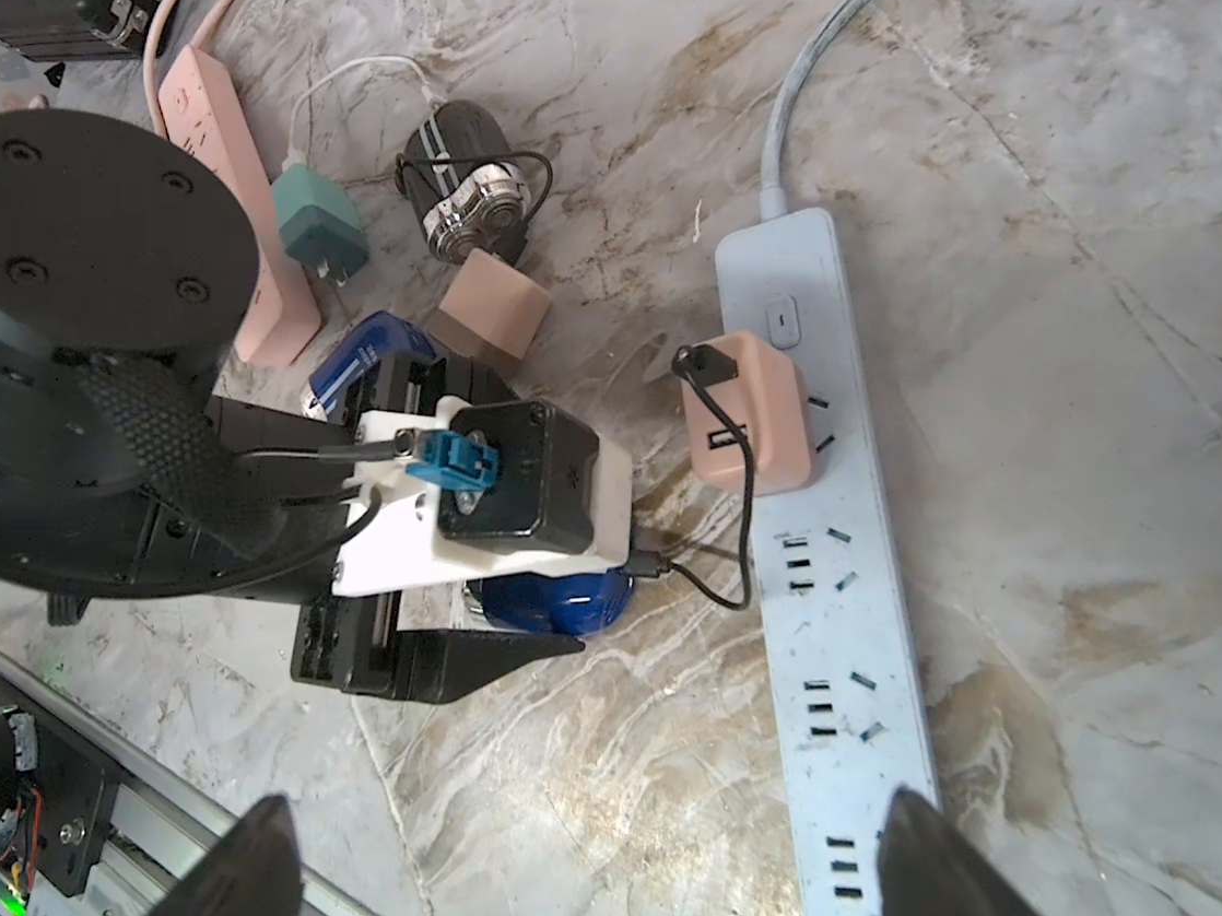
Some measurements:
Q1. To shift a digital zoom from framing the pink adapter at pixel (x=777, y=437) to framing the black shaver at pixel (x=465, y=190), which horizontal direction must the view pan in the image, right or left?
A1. left

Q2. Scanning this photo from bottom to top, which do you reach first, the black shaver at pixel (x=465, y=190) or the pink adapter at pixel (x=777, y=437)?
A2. the pink adapter

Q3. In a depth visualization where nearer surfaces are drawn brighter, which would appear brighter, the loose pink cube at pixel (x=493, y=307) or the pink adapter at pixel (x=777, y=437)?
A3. the pink adapter

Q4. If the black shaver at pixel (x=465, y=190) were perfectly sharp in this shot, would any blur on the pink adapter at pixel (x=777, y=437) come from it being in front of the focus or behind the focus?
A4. in front of the focus

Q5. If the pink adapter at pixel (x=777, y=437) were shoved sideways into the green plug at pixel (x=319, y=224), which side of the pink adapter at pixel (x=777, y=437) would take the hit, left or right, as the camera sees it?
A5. left

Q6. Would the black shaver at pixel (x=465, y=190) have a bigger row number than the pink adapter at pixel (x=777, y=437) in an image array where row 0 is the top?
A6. no

